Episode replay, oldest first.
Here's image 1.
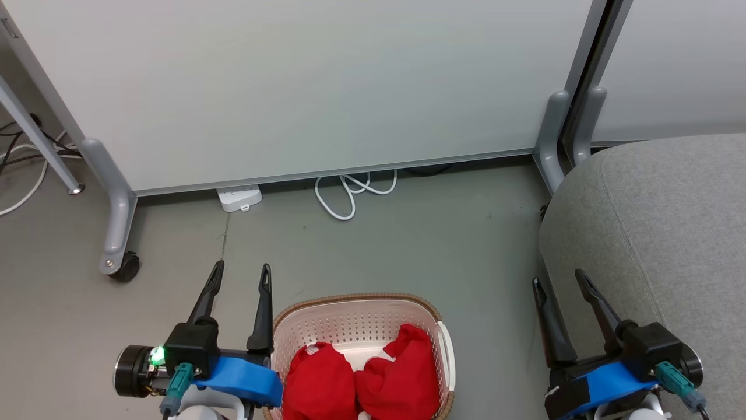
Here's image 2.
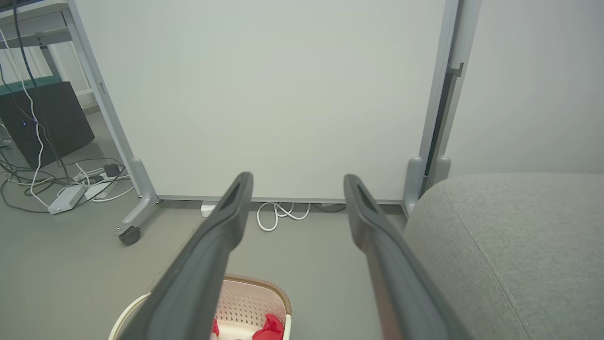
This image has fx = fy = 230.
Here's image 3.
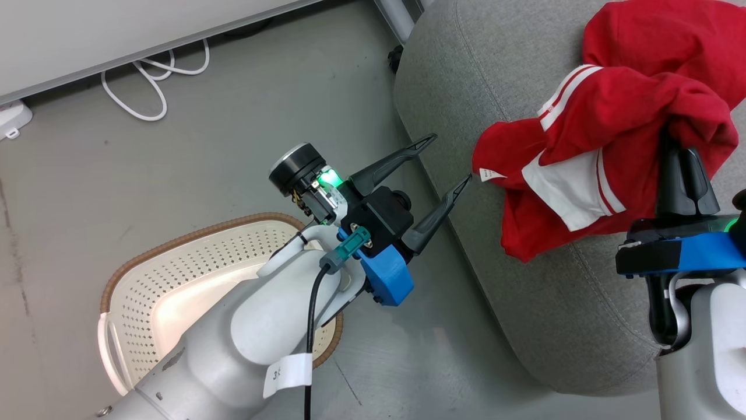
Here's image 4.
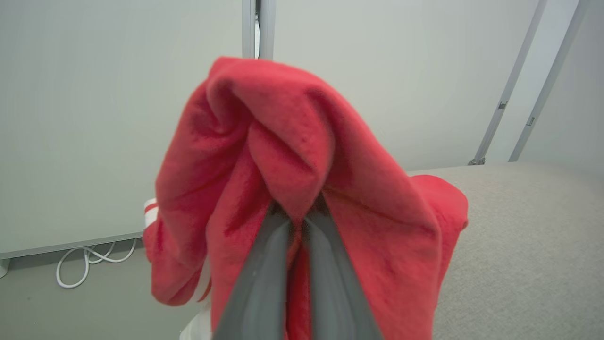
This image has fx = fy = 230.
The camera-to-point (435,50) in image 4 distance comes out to 78 cm.
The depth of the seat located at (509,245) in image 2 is 26 cm.
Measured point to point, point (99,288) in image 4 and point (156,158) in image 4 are 38 cm apart.
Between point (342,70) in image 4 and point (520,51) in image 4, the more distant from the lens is point (520,51) in image 4.
